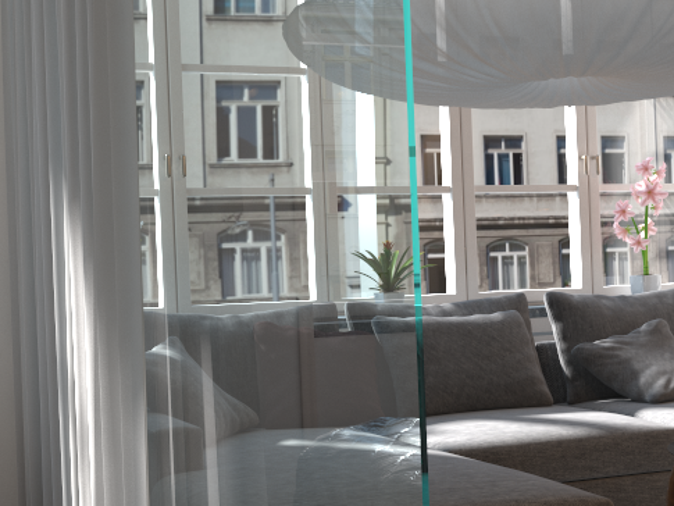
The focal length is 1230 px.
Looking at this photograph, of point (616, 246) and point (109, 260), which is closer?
point (109, 260)

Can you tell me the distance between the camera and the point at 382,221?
4.91 ft

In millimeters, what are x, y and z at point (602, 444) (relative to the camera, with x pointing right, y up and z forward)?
(910, -656, 4193)

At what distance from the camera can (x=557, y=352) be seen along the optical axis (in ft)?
17.2

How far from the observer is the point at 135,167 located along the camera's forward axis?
94.9 inches

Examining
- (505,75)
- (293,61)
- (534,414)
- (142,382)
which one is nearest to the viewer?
(293,61)

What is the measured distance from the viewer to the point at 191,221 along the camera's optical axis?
2319mm

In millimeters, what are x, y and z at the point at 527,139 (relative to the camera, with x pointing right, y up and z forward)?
(8422, 4997, 54438)

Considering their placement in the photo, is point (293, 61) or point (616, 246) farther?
point (616, 246)

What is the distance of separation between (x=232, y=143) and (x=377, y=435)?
71 cm

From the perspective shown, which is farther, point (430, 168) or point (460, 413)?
point (430, 168)

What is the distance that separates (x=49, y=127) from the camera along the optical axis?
302 centimetres

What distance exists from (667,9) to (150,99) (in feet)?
3.64

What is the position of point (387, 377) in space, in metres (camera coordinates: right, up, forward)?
(0.06, -0.15, 1.50)

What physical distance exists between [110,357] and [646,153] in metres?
53.2

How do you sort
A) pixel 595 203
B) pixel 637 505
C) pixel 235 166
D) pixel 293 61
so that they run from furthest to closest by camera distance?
pixel 595 203 > pixel 637 505 > pixel 235 166 > pixel 293 61

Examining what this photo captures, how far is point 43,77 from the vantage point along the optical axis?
315 centimetres

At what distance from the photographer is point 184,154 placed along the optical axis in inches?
92.5

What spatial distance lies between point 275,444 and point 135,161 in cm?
76

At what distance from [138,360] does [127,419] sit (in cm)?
11

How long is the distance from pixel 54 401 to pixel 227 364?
1.13 m

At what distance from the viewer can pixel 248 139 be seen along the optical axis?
198 cm

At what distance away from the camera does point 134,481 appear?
7.79 ft
